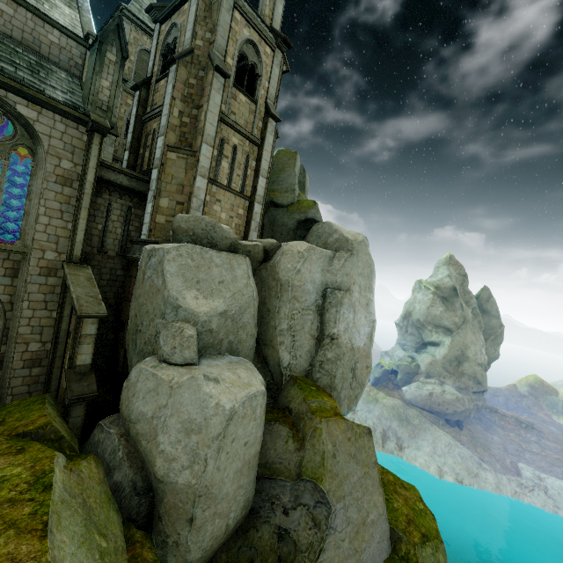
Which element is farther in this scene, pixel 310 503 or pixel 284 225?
pixel 284 225

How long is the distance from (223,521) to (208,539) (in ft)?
1.79

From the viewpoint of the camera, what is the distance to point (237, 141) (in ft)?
53.4

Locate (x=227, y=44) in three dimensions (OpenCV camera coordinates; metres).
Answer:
(-2.87, -12.59, 14.95)

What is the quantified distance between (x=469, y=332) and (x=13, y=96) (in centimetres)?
6295

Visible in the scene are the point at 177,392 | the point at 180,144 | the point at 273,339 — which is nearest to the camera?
the point at 177,392

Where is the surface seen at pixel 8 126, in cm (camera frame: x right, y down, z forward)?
(-1352, -769, 1394)

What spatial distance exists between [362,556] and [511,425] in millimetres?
55198

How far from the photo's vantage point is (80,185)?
40.2 feet

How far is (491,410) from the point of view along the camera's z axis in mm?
51875

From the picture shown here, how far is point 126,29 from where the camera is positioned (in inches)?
971

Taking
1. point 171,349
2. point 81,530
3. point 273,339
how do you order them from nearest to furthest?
point 81,530 → point 171,349 → point 273,339

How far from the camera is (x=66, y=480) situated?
6633mm

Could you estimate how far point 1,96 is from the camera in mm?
10375

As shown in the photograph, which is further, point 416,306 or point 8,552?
point 416,306

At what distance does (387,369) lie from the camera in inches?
1965

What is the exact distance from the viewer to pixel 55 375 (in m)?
12.2

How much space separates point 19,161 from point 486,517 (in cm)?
5499

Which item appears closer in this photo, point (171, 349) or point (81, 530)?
point (81, 530)

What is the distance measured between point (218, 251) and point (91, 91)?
28.8 ft

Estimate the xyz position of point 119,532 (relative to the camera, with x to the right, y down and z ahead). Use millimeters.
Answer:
(-4227, 6542, 7332)

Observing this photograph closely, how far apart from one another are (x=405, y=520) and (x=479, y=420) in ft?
150

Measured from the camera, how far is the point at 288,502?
10.3 meters
